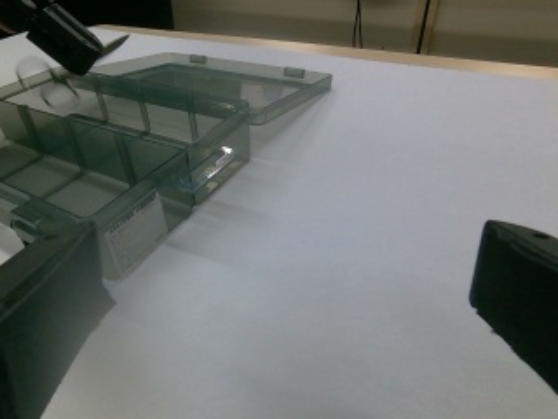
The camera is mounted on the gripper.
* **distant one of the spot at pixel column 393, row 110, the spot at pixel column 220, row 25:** The spot at pixel column 220, row 25.
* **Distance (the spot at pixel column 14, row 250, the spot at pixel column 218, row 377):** 13.7 centimetres.
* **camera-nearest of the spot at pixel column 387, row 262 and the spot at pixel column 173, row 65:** The spot at pixel column 387, row 262.
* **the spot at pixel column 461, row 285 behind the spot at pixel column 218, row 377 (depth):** 3.2 centimetres.
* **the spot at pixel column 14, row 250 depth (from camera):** 19.4 centimetres.
